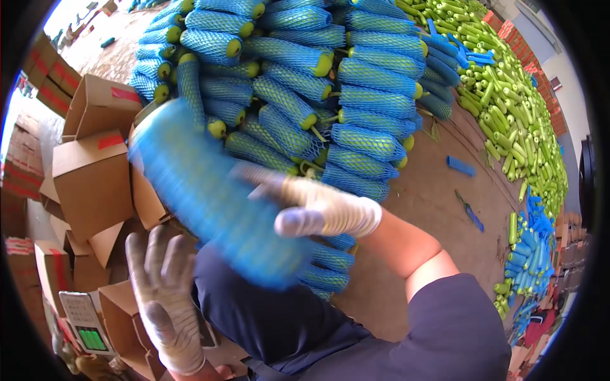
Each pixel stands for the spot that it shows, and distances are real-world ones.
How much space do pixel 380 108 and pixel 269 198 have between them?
1.474 ft

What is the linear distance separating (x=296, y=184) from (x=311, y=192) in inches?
0.70

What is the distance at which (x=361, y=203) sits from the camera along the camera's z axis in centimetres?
22.5

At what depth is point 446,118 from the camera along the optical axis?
28.50 inches

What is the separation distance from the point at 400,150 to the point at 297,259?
1.463 ft

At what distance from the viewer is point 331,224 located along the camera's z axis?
0.192m

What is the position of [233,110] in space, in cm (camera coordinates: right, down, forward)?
(-19.6, -22.8, 54.9)

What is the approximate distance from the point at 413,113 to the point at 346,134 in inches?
8.70

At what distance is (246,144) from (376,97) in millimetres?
420

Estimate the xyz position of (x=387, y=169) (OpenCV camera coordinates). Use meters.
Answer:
(0.266, -0.044, 0.533)

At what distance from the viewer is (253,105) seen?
60.4 cm

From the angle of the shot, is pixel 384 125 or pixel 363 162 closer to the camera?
pixel 384 125

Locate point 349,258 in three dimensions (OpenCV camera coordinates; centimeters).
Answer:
(16.3, 23.1, 56.0)

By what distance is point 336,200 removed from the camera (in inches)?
8.07

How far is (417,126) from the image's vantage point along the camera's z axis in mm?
495

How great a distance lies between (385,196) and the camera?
57.2 cm

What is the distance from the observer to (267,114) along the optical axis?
1.815 feet

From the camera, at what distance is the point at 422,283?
195 millimetres

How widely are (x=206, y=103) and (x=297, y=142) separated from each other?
326 millimetres
